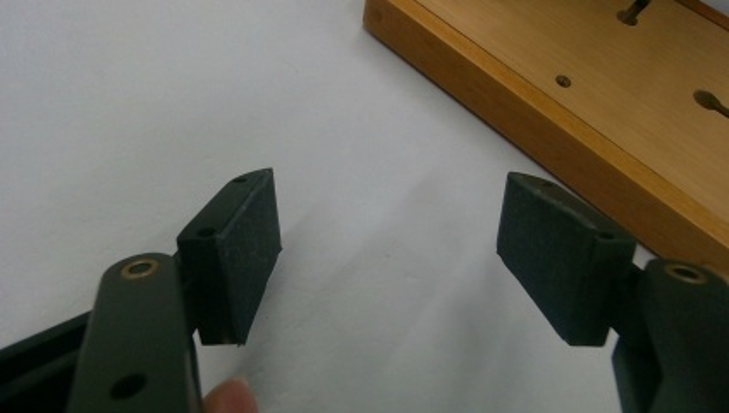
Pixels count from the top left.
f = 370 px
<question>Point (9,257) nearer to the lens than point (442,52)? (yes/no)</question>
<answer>Yes</answer>
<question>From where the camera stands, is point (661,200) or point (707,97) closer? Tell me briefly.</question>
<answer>Point (661,200) is closest.</answer>
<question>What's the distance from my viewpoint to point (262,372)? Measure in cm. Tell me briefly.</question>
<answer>Somewhere near 10.0 cm.</answer>
